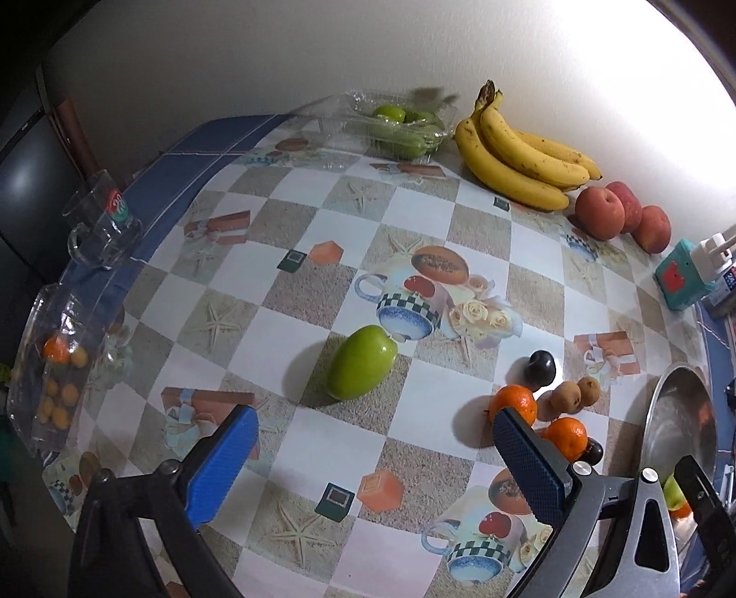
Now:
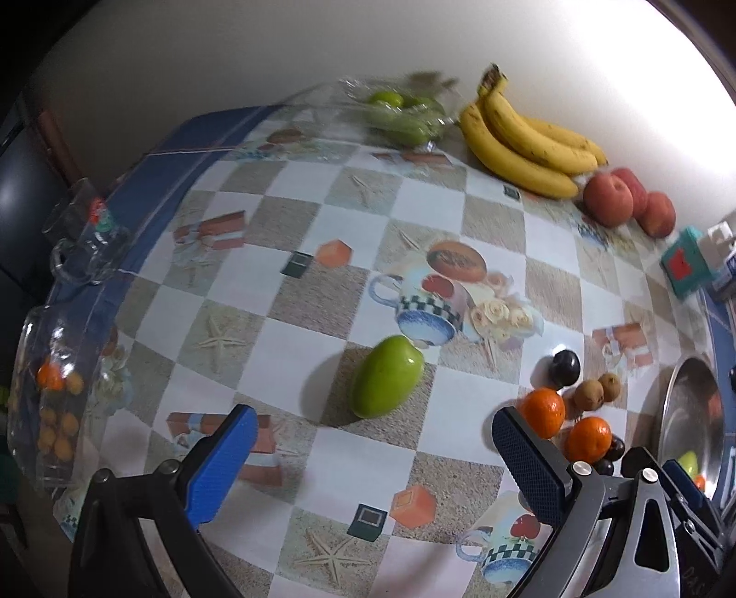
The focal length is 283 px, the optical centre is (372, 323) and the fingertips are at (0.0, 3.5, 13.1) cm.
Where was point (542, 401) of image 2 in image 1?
[512, 397]
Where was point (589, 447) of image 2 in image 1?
[561, 447]
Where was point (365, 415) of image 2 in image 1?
[340, 397]
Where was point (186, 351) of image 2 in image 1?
[186, 333]
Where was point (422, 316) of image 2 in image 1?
[401, 312]
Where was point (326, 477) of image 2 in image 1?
[300, 455]
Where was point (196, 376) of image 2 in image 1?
[192, 355]
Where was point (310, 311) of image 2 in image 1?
[300, 303]
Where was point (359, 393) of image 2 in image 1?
[334, 377]
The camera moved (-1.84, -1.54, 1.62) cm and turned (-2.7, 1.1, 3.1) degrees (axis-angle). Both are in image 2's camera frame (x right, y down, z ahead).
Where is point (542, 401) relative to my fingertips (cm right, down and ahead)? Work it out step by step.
Same point in image 1: (512, 397)
Lens distortion: too large to triangulate
Depth ≈ 15.5 cm
Right of the camera ≈ 11.0 cm
Down from the camera ≈ 5.1 cm
Offset = (right, down, depth) - fingertips = (11.0, 5.1, 15.5) - (0.0, 3.5, 13.1) = (11.0, 1.6, 2.4) cm
Would the fingertips close on that exact spot? no
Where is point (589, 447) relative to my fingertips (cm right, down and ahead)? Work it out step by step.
Same point in image 1: (561, 447)
Lens distortion: too large to triangulate
Depth ≈ 14.2 cm
Right of the camera ≈ 15.3 cm
Down from the camera ≈ 8.8 cm
Offset = (right, down, depth) - fingertips = (15.3, 8.8, 14.2) - (0.0, 3.5, 13.1) = (15.3, 5.3, 1.1) cm
Would the fingertips close on that exact spot? no
